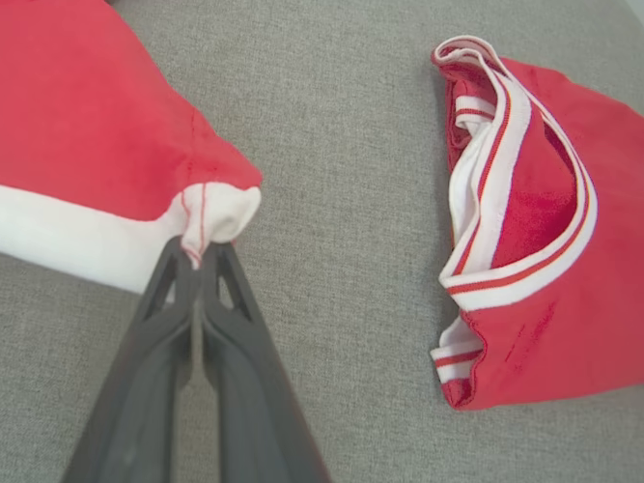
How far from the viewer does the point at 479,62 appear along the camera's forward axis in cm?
27.0

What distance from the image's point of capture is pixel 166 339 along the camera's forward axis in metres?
0.074

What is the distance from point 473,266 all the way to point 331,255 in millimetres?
63

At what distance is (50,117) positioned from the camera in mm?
197

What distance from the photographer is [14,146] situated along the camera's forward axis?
0.186 m

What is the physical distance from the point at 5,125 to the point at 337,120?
170 millimetres

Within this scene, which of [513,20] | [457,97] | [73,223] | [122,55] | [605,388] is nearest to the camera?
[73,223]

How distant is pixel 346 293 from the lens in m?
0.232

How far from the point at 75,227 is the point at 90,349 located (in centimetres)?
5.5

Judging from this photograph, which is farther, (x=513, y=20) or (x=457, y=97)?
(x=513, y=20)

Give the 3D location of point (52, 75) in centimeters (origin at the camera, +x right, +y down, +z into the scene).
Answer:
(-13.0, -8.2, 20.6)

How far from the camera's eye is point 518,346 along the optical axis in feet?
0.731

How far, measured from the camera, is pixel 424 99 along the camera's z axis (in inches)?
11.52

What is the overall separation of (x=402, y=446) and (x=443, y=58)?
20.3 centimetres

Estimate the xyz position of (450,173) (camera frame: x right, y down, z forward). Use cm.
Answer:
(6.8, -3.7, 27.7)

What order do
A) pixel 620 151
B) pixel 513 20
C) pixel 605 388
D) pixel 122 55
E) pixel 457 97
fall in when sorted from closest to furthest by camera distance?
pixel 122 55 → pixel 605 388 → pixel 457 97 → pixel 620 151 → pixel 513 20

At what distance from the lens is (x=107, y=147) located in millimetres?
196

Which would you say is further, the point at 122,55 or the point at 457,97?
the point at 457,97

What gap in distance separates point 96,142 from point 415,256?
0.164 metres

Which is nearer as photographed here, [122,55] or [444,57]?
[122,55]

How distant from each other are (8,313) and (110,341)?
0.046 metres

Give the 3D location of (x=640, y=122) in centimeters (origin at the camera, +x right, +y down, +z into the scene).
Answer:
(18.8, -7.2, 32.2)

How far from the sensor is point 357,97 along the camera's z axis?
0.277m
